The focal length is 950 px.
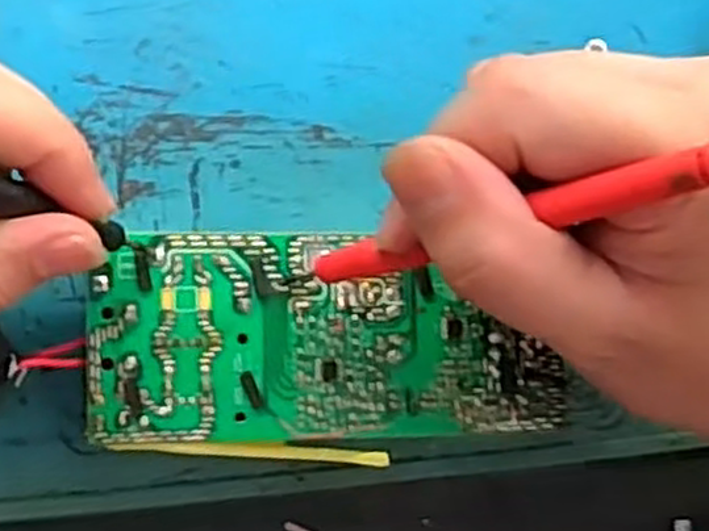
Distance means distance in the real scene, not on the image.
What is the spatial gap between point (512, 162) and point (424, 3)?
123 millimetres

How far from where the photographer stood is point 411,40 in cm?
29.6

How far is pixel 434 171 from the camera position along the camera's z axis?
0.617 feet

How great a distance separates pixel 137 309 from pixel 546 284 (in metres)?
0.112

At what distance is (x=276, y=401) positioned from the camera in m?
0.256

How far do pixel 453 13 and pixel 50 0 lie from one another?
121 mm

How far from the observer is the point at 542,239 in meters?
0.190

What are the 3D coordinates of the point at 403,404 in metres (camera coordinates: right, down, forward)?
(0.013, 0.039, 0.265)

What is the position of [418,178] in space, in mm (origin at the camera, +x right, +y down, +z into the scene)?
(12, -17, 190)

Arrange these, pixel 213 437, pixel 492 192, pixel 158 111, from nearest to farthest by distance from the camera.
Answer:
1. pixel 492 192
2. pixel 213 437
3. pixel 158 111

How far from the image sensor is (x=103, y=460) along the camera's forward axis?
26.5 cm

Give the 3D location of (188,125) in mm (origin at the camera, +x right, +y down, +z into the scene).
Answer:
(-49, -41, 278)

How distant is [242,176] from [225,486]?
9.2 cm

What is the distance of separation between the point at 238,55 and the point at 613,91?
0.130m

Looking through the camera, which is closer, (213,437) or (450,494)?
(213,437)

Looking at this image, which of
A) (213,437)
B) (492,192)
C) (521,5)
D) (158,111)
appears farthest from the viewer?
(521,5)

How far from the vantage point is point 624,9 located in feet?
1.035

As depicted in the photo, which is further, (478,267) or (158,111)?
(158,111)

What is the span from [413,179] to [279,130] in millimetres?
104

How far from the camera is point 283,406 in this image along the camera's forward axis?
0.840 ft

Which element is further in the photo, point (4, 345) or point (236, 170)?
point (236, 170)

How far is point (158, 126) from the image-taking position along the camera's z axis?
0.905 ft

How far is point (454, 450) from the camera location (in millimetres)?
292
